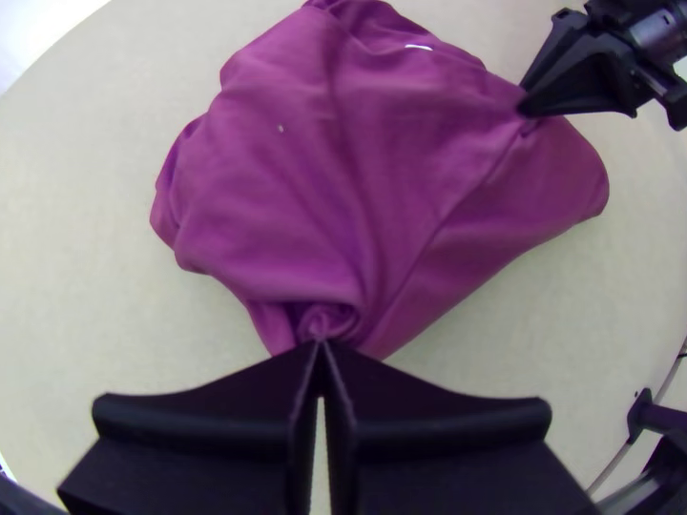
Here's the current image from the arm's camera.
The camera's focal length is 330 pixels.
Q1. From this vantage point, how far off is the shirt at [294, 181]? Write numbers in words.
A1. five inches

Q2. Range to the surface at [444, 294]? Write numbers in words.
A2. seven inches

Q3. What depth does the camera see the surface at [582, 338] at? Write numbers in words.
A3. nine inches

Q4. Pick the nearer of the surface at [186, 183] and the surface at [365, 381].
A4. the surface at [365, 381]

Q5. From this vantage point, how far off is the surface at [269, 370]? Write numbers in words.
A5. three inches

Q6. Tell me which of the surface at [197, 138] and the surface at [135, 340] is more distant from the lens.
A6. the surface at [135, 340]

